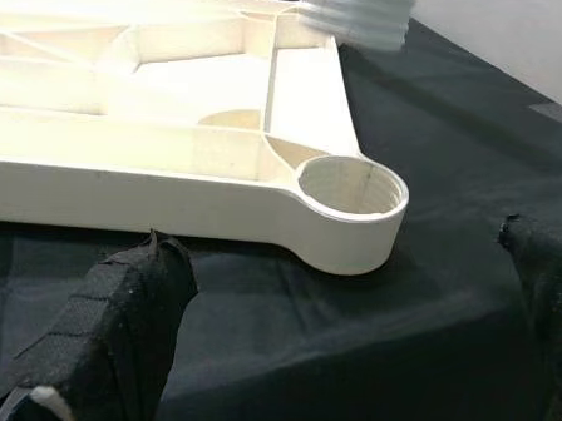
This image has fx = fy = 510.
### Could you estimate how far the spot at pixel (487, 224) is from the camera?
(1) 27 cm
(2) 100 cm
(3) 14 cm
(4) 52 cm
(1)

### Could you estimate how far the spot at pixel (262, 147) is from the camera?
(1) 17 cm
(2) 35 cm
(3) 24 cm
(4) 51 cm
(3)

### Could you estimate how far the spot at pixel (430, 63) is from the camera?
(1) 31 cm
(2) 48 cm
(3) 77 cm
(2)

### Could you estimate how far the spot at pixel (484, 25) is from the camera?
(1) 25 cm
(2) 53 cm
(2)

